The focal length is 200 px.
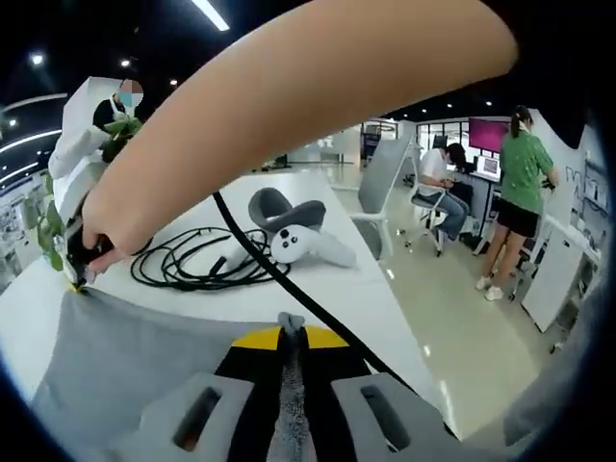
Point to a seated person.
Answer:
(433,178)

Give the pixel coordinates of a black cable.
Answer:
[288, 290]

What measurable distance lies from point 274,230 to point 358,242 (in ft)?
0.545

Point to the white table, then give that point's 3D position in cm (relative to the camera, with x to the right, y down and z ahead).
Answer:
(338, 279), at (5.4, 6.5, 28.9)

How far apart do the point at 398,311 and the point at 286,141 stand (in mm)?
236

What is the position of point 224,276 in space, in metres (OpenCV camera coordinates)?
(-0.113, 0.062, 0.284)

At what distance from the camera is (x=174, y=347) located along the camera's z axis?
0.147 m

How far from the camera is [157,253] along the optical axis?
354 mm

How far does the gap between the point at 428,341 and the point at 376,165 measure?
110.7cm

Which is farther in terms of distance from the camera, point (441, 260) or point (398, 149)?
point (441, 260)

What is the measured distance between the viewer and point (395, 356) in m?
0.161

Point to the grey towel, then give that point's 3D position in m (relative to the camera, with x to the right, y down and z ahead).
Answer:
[145,356], at (-0.157, 0.123, 0.132)

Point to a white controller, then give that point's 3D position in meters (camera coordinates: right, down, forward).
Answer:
(294, 226), at (-0.012, -0.013, 0.330)

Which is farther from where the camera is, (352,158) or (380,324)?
(352,158)

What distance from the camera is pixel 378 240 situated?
860 millimetres

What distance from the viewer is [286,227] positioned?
33.6 centimetres

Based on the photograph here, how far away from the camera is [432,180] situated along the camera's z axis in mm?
1624

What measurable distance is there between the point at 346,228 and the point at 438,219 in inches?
76.34

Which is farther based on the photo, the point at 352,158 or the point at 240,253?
the point at 352,158

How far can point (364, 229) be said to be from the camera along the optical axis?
84.5 centimetres

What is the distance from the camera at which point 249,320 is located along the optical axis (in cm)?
21.5

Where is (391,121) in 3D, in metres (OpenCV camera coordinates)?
(2.841, -3.565, 5.262)
